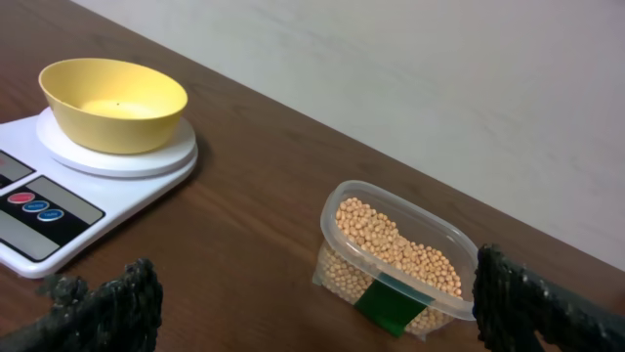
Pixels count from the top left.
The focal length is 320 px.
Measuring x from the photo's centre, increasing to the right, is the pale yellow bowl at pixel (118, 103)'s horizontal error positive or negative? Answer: Negative.
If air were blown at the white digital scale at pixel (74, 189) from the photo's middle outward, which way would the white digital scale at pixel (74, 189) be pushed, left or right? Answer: Left.
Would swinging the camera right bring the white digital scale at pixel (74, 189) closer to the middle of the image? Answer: No.
